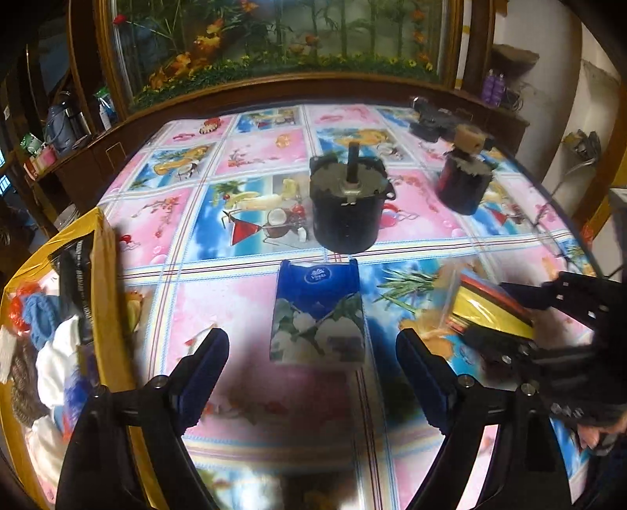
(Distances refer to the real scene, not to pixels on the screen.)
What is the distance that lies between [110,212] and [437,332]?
1.360 ft

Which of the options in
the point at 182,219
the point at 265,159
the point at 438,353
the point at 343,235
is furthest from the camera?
the point at 265,159

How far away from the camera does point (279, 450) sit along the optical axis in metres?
0.113

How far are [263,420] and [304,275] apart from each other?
0.099 m

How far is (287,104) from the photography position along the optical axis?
480 millimetres

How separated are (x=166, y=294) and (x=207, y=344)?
0.385ft

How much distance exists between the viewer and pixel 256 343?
0.158 meters

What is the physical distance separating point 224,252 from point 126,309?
11.2cm

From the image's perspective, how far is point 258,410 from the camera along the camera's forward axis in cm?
12.9

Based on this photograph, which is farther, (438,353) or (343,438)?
(438,353)

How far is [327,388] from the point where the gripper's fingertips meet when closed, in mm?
45

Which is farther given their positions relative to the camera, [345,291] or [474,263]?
[474,263]

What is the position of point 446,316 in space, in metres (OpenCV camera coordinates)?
(0.096, 0.037, 0.151)

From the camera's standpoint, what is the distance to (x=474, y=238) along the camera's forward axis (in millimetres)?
213

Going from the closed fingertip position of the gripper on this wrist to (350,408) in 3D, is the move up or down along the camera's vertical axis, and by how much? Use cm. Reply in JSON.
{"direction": "down", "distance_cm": 5.4}

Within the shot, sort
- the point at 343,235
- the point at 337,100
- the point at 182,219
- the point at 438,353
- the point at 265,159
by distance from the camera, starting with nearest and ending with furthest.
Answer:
the point at 438,353, the point at 343,235, the point at 182,219, the point at 265,159, the point at 337,100

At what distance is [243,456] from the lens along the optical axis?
0.358ft

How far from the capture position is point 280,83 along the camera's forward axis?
904 millimetres

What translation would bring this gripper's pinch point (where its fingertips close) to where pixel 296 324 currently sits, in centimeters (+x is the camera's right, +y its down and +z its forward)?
(-1.0, 0.0, 0.8)

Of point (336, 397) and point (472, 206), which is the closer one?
point (336, 397)

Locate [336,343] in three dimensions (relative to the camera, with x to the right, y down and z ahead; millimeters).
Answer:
(13, 44, 129)

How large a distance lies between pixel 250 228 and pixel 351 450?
0.204 meters

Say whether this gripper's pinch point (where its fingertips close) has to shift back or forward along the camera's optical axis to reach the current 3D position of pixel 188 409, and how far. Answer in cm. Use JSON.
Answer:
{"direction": "back", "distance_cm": 6.5}

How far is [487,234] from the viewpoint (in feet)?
0.710

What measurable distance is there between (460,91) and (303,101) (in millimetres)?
1185

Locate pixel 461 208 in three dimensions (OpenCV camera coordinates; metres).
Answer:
(0.168, -0.063, 0.230)

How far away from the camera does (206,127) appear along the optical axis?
0.411 m
